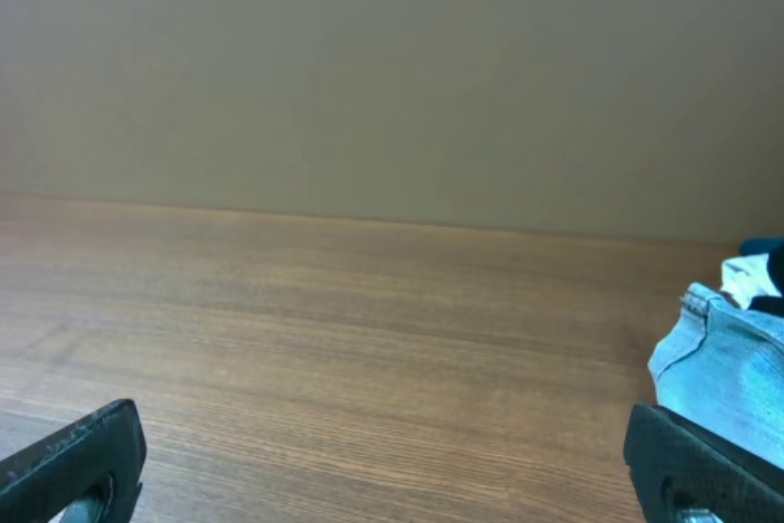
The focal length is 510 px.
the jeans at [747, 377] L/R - Right.
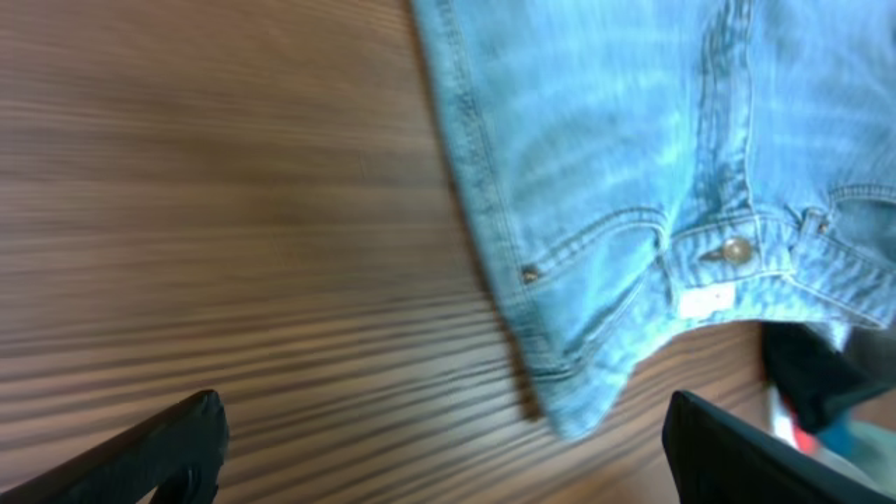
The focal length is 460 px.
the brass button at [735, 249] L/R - Right.
